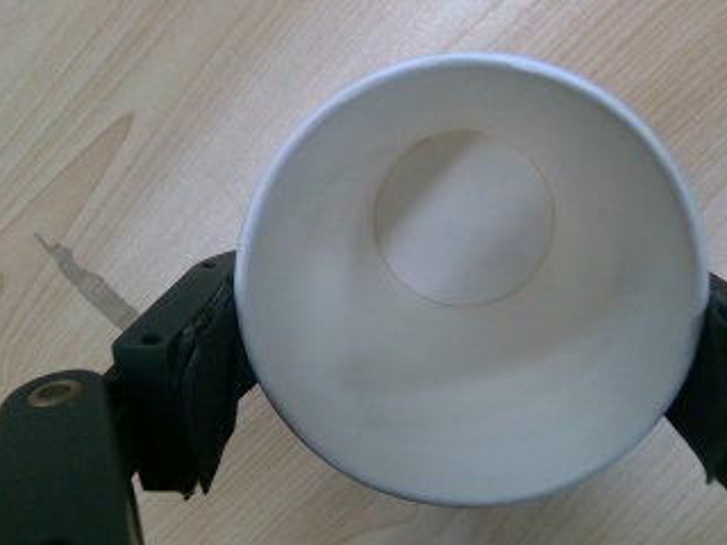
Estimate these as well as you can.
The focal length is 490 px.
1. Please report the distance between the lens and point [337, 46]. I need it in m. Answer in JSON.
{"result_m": 0.154}
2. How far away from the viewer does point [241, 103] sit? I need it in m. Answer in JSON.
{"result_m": 0.159}
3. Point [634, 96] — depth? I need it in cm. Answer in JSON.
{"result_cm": 14.6}
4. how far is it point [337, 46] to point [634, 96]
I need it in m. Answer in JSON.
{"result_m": 0.093}
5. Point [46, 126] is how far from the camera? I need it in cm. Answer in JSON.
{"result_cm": 16.6}
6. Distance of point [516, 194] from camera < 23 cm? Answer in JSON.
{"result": true}
